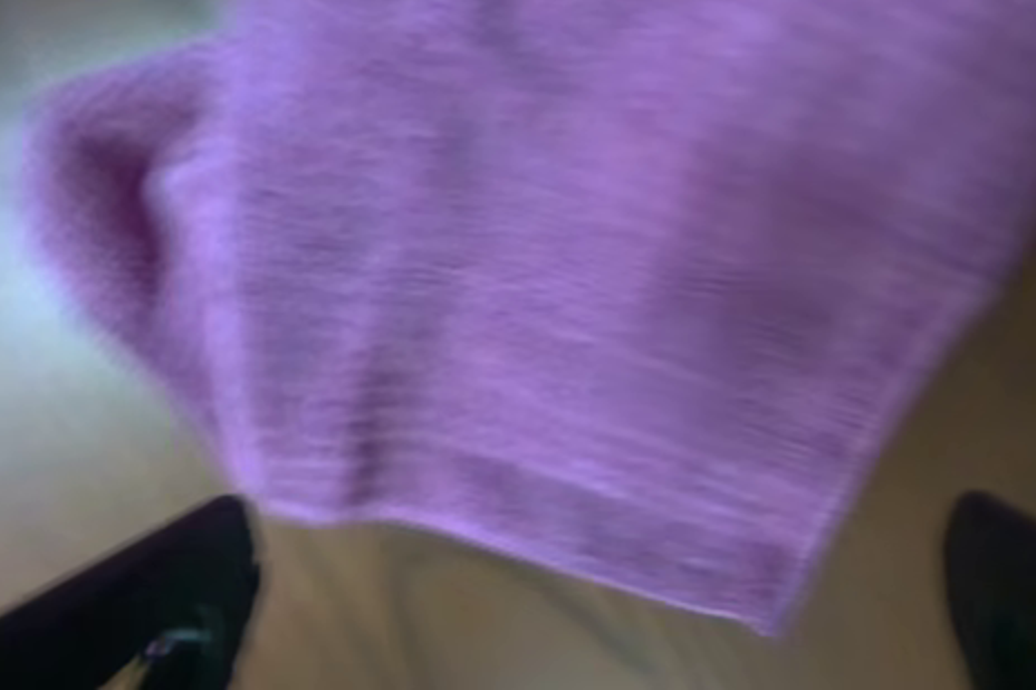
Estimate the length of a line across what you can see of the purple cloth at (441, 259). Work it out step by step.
Actual size ≈ 26.6 cm
Opposite edges: (48, 259), (1014, 259)
Size in pixels = 1014 − 48 = 966 px
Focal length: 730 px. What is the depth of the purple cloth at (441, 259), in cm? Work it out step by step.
Depth = focal length × actual size / size in pixels = 730 × 26.6 / 966 = 20.1 cm
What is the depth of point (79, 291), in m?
0.197
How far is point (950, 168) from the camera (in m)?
0.194
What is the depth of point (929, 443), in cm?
22.0
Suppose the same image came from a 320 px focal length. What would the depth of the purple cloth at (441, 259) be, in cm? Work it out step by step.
Depth = focal length × actual size / size in pixels = 320 × 26.6 / 966 = 8.8 cm
